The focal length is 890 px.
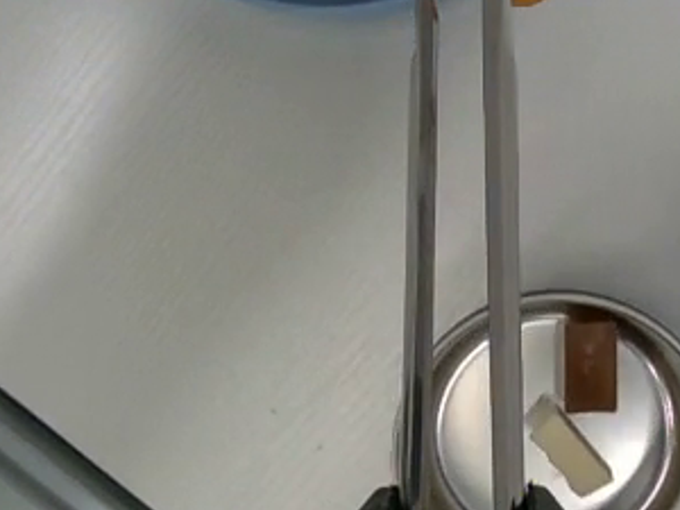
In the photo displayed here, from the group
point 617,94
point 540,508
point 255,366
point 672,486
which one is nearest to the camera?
point 540,508

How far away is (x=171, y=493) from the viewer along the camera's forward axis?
0.394 metres

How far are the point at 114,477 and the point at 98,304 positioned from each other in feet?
0.248

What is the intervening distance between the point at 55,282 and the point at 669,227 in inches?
10.36

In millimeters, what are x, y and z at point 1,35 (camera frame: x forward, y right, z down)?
(417, -141, -91)

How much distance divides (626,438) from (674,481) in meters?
0.026

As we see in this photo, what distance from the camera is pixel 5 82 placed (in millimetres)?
416

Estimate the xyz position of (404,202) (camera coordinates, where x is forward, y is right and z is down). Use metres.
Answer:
(0.378, 0.028, -0.021)

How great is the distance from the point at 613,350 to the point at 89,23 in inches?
10.15

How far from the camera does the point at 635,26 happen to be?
0.362m

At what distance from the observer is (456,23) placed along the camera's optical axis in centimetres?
37.6

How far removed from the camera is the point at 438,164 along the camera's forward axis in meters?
0.376

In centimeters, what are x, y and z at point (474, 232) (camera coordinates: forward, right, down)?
(37.1, 5.6, -0.9)

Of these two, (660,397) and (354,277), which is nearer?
(660,397)

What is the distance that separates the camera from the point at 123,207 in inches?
15.87

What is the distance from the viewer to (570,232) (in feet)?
1.191

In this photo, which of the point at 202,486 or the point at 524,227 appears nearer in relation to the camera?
the point at 524,227

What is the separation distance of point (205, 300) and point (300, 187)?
6.3 cm

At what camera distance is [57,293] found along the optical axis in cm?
40.8

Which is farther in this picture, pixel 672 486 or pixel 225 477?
pixel 225 477

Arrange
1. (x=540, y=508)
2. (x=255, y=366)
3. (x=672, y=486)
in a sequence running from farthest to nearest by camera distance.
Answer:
(x=255, y=366), (x=672, y=486), (x=540, y=508)

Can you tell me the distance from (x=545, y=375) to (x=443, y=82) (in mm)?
128

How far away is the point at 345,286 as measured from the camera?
1.252ft
